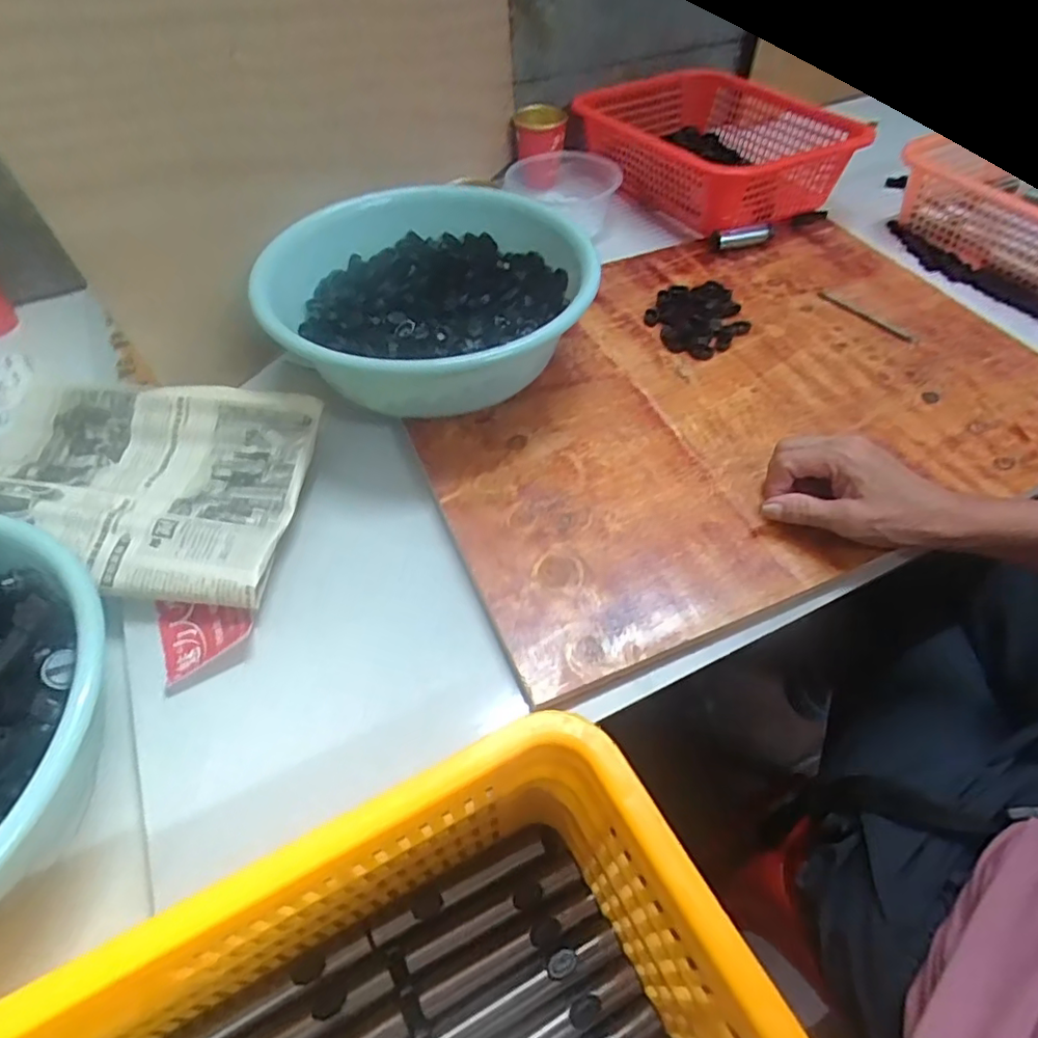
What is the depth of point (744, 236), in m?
0.748
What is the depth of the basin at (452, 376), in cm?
58.3
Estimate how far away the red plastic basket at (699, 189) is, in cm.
84.3
